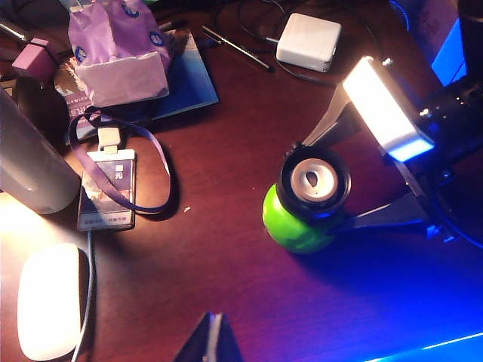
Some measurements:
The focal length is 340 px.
depth of the lanyard @ (x=106, y=188) (cm) = 40
TCP approach offset of the green apple @ (x=290, y=225) (cm) = 19
sideways and up-down gripper shift to the purple bag @ (x=117, y=49) (cm; use signs: + is left and down) = [14, -2]
forward gap from the jaw tips along the tool axis to the black thermos bottle cap @ (x=315, y=181) (cm) = 20
